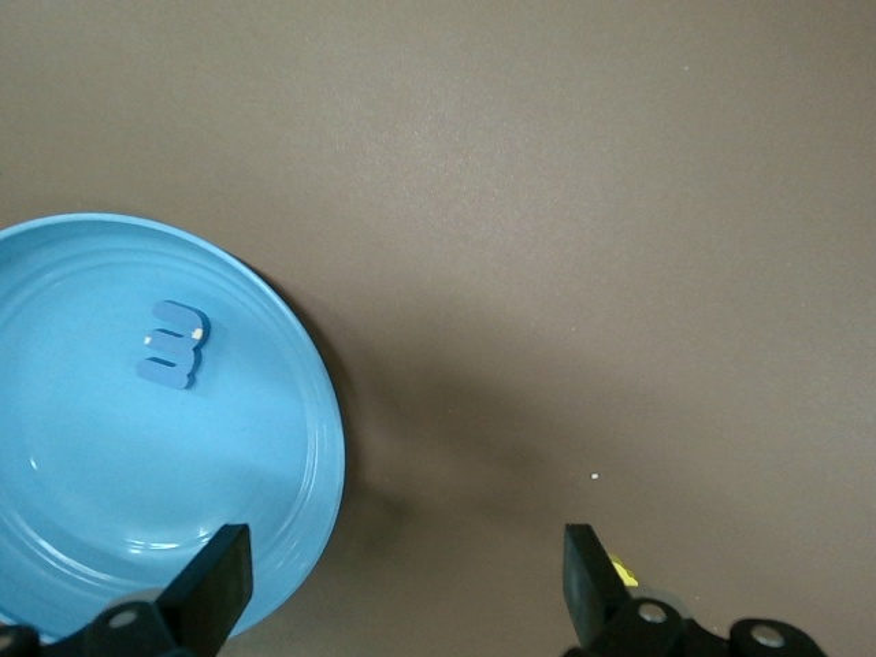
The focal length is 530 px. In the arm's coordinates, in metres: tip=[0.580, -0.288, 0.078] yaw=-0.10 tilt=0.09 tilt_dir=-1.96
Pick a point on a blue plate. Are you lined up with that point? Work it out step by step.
Blue plate: pixel (169, 404)
Spot straight below the gripper: (424, 435)
Error right in the image ≈ -0.117 m
Error up in the image ≈ 0.018 m
Image right, in the arm's axes = (cos(yaw), sin(yaw)) = (cos(-0.10), sin(-0.10)) = (0.995, -0.100)
Image up, in the arm's axes = (-sin(yaw), cos(yaw)) = (0.100, 0.995)
Move = error right × image right + error up × image up = -0.117 × (0.995, -0.100) + 0.018 × (0.100, 0.995) = (-0.115, 0.030) m
Goal = tip + move = (0.580, -0.288) + (-0.115, 0.030) = (0.465, -0.258) m
Length of the move = √((-0.115)² + 0.030²) = 0.119 m
Lined up (within 0.02 m)? 0.119 ≥ 0.02, so no
